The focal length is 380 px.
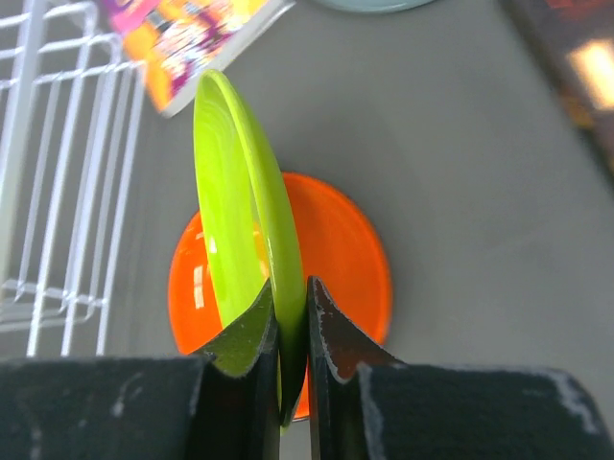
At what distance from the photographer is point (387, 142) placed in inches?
9.46

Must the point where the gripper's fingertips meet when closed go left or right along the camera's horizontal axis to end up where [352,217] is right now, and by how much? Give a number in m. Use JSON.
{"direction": "right", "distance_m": 0.030}

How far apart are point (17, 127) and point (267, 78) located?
0.941ft

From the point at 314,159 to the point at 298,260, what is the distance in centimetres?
15.9

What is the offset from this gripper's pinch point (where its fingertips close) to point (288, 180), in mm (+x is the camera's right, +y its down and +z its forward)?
(-8, -53, 85)

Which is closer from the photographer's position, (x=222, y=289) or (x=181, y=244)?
(x=222, y=289)

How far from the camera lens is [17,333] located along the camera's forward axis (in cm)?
35.2

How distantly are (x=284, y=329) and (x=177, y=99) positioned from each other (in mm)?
259

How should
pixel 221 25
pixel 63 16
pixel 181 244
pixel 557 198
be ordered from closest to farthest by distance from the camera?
pixel 557 198
pixel 181 244
pixel 221 25
pixel 63 16

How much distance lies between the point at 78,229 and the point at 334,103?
0.829 ft

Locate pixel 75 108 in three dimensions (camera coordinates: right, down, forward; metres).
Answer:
(-0.219, -0.118, 0.351)

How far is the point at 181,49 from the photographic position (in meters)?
0.297

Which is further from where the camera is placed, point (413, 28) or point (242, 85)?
point (242, 85)

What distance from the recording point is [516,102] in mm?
214

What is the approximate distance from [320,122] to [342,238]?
9.1 centimetres

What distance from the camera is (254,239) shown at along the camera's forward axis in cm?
20.0

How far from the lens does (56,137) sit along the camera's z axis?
14.15 inches

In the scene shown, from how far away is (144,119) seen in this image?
320mm

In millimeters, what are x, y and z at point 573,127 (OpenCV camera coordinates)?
(145, -57, 202)

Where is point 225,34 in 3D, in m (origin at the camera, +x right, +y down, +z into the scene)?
(-0.061, -0.151, 0.282)

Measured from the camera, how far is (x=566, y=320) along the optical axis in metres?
0.194

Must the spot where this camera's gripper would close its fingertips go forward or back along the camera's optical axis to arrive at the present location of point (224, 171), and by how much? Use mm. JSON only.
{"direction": "forward", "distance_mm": 61}

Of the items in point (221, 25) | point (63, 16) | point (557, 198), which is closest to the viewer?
point (557, 198)

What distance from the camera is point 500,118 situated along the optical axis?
217mm

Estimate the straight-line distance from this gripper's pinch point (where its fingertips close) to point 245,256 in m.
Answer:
0.067

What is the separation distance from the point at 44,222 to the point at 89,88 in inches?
5.28

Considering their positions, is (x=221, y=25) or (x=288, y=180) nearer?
(x=288, y=180)
